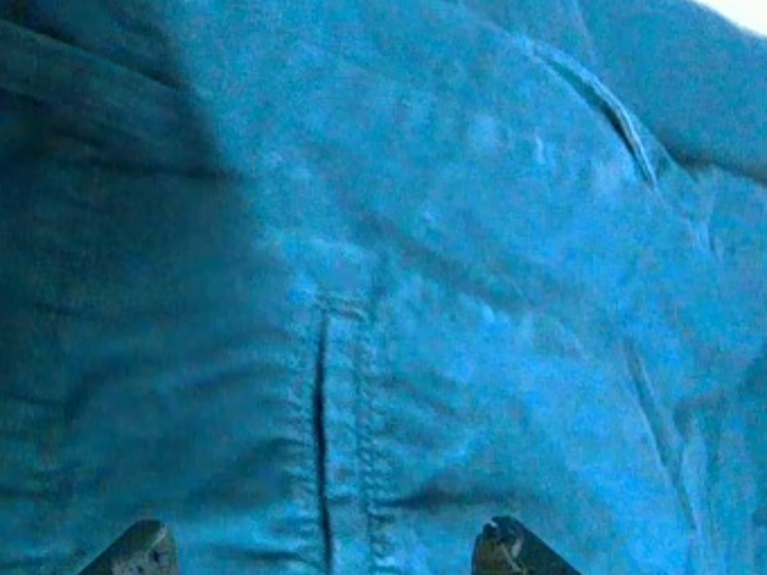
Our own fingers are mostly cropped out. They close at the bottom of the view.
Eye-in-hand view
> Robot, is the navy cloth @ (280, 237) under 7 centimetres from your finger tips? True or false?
false
